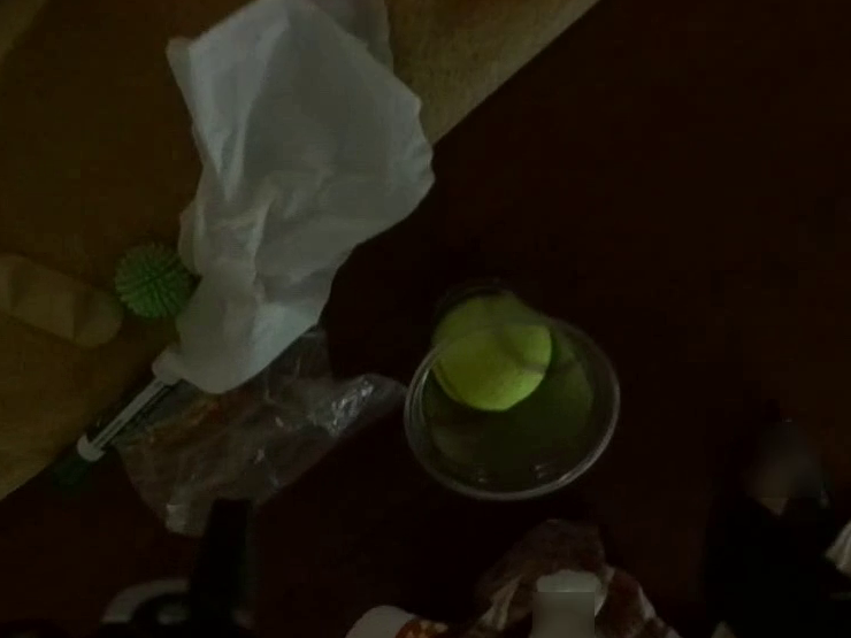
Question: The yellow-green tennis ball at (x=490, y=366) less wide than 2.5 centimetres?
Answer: no

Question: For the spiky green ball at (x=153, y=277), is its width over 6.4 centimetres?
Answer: no

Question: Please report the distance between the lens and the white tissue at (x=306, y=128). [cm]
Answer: about 38.4 centimetres

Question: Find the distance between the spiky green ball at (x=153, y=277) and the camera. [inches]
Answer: about 16.8 inches

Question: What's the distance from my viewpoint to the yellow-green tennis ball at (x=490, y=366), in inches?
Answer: about 16.3 inches

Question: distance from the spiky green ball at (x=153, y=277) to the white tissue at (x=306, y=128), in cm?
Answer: about 10.8 centimetres

